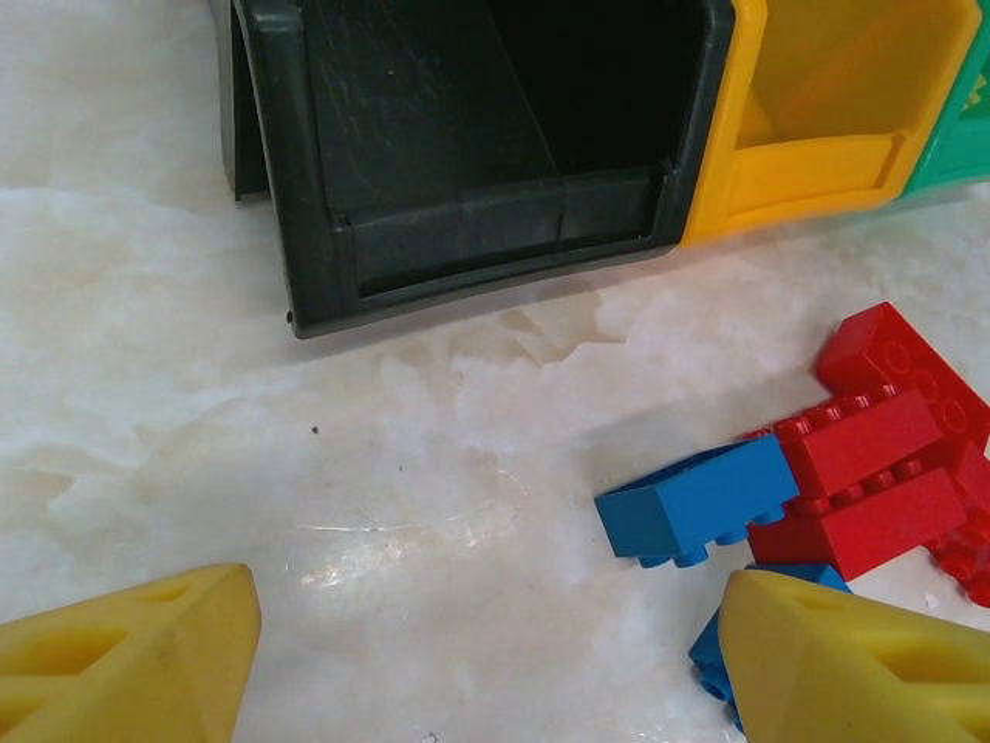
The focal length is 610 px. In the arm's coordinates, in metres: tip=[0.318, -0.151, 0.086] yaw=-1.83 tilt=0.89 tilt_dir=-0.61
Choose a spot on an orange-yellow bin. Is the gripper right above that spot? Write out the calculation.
Orange-yellow bin: at (837, 85)
Spot straight below the gripper: (380, 601)
Offset right in the picture ≈ 0.162 m
Offset up in the picture ≈ 0.195 m
Picture right, in the arm's axes = (cos(yaw), sin(yaw)) = (cos(-1.83), sin(-1.83)) = (-0.256, -0.967)
Picture up, in the arm's axes = (-sin(yaw), cos(yaw)) = (0.967, -0.256)
Move = offset right × picture right + offset up × picture up = 0.162 × (-0.256, -0.967) + 0.195 × (0.967, -0.256) = (0.147, -0.207) m
Target = tip + move = (0.318, -0.151) + (0.147, -0.207) = (0.465, -0.358) m
Length of the move = √(0.147² + (-0.207)²) = 0.254 m
Lined up (within 0.02 m)? 0.254 ≥ 0.02, so no
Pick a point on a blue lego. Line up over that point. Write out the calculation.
Blue lego: at (703, 499)
Spot straight below the gripper: (380, 601)
Offset right in the picture ≈ 0.079 m
Offset up in the picture ≈ 0.026 m
Picture right, in the arm's axes = (cos(yaw), sin(yaw)) = (cos(-1.83), sin(-1.83)) = (-0.256, -0.967)
Picture up, in the arm's axes = (-sin(yaw), cos(yaw)) = (0.967, -0.256)
Move = offset right × picture right + offset up × picture up = 0.079 × (-0.256, -0.967) + 0.026 × (0.967, -0.256) = (0.005, -0.083) m
Target = tip + move = (0.318, -0.151) + (0.005, -0.083) = (0.323, -0.234) m
Length of the move = √(0.005² + (-0.083)²) = 0.083 m
Already lined up (within 0.02 m)? 0.083 ≥ 0.02, so no
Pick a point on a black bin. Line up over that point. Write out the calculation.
Black bin: at (444, 147)
Spot straight below the gripper: (380, 601)
Offset right in the picture ≈ 0.010 m
Offset up in the picture ≈ 0.141 m
Picture right, in the arm's axes = (cos(yaw), sin(yaw)) = (cos(-1.83), sin(-1.83)) = (-0.256, -0.967)
Picture up, in the arm's axes = (-sin(yaw), cos(yaw)) = (0.967, -0.256)
Move = offset right × picture right + offset up × picture up = 0.010 × (-0.256, -0.967) + 0.141 × (0.967, -0.256) = (0.134, -0.046) m
Target = tip + move = (0.318, -0.151) + (0.134, -0.046) = (0.452, -0.197) m
Length of the move = √(0.134² + (-0.046)²) = 0.142 m
Already lined up (within 0.02 m)? 0.142 ≥ 0.02, so no
